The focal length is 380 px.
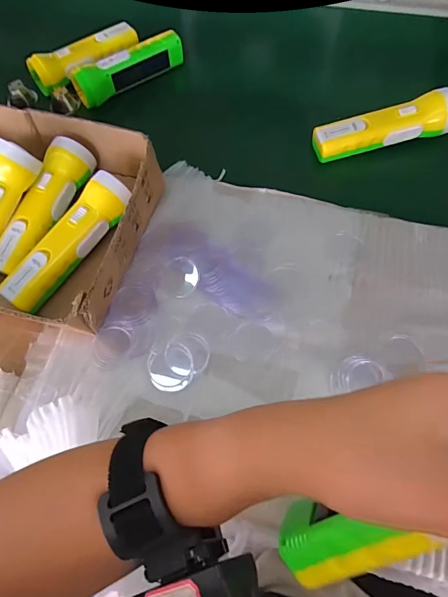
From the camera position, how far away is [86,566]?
0.22 metres

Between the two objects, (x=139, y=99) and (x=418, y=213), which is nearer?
(x=139, y=99)

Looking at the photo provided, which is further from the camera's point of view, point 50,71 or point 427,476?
point 50,71

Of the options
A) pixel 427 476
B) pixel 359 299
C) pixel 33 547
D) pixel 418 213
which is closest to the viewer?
pixel 427 476

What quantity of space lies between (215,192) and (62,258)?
0.19 m

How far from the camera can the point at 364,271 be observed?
407 mm

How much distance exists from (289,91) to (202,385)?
2.811ft

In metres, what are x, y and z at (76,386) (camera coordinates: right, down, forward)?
(-0.145, 0.086, 0.374)

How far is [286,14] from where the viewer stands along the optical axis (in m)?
0.84

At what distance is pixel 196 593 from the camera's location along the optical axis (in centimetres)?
18.1

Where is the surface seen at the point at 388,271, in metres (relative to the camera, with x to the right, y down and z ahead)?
(0.175, -0.028, 0.405)

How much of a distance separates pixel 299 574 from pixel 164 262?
0.30m

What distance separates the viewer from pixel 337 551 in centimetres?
18.5

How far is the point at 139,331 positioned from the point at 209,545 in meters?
0.23

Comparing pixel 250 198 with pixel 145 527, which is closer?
pixel 145 527

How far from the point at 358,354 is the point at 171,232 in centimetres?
23.6

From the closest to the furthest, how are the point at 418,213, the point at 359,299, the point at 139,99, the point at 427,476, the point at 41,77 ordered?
1. the point at 427,476
2. the point at 359,299
3. the point at 41,77
4. the point at 139,99
5. the point at 418,213

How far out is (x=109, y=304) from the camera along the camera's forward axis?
1.305 ft

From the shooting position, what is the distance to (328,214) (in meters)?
0.44

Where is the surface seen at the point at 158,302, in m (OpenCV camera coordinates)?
(-0.068, 0.004, 0.400)

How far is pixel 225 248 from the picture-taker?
41.7 centimetres

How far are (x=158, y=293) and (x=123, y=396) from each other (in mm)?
109

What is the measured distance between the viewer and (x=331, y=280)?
40.6 cm
